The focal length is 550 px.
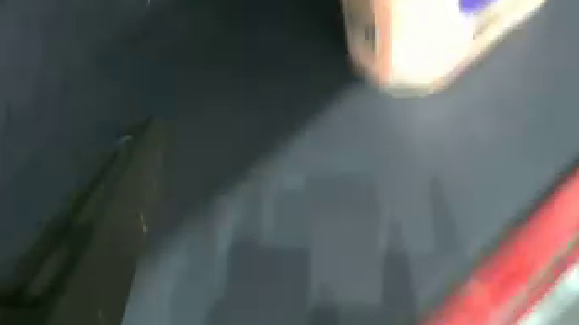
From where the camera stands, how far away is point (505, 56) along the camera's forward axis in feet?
1.14

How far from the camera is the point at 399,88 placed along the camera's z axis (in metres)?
0.35

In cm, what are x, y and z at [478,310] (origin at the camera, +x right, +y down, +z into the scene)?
(10.8, 8.4, 30.5)

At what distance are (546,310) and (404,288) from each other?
8.2 cm

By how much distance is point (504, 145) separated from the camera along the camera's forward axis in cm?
32.4

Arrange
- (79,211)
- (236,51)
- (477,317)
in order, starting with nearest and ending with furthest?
1. (79,211)
2. (477,317)
3. (236,51)

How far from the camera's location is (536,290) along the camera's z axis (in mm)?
305

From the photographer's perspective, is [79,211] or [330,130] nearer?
[79,211]

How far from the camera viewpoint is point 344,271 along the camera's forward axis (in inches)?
12.56

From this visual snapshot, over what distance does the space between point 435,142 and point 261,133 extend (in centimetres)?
11.4

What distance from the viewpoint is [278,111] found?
0.38 metres

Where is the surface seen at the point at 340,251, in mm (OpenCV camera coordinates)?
(31, 53, 325)

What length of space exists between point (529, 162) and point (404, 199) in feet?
0.25

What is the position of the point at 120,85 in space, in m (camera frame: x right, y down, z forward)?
(-0.121, -0.056, 0.411)

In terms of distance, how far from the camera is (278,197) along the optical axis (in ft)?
1.14

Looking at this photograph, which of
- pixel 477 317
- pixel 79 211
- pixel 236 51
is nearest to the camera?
pixel 79 211

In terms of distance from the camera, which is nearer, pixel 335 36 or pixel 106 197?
pixel 106 197

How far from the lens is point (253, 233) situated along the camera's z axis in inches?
13.49

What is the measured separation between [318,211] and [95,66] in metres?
0.21

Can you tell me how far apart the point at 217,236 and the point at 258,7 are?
176 mm

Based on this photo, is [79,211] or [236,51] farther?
[236,51]

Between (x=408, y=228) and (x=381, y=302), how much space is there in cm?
4.6

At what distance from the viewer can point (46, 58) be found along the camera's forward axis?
15.59 inches
